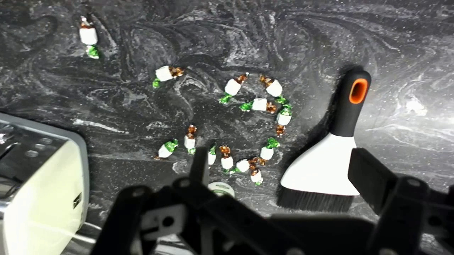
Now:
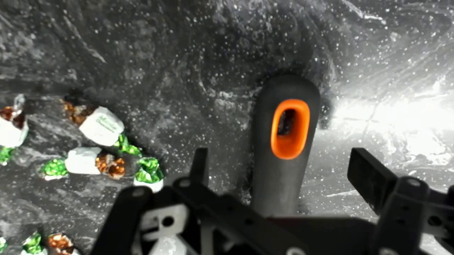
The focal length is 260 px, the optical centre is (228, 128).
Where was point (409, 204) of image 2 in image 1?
on the gripper
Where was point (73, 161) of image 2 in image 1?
[256, 103]
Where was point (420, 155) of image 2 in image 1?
[412, 110]
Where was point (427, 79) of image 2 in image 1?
[416, 74]
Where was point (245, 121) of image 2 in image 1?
[334, 89]
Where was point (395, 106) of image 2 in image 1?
[401, 85]
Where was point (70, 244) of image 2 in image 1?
[229, 152]
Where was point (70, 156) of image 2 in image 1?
[255, 101]
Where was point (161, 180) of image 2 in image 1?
[291, 115]
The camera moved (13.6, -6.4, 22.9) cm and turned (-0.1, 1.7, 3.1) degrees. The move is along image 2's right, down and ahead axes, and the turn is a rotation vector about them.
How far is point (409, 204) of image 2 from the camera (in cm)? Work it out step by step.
In image 1: it moves with the camera, so can't triangulate
Estimated depth: about 9.3 cm
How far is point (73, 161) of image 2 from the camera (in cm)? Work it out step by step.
In image 1: (256, 103)
Lens distortion: small
Corrected for the turn = (256, 103) rotated by (0.1, -1.7, -3.1) degrees = (247, 101)
Parallax in x = 247 - 73 = 174 px
Pixels from centre = 247 - 228 = 19 px
Depth = (focal length * move right - pixels from centre * move ahead) / parallax = (260 * 13.6 - 19 * 22.9) / 174 = (3536 - 435.1) / 174 = 3100.9 / 174 = 17.8 cm
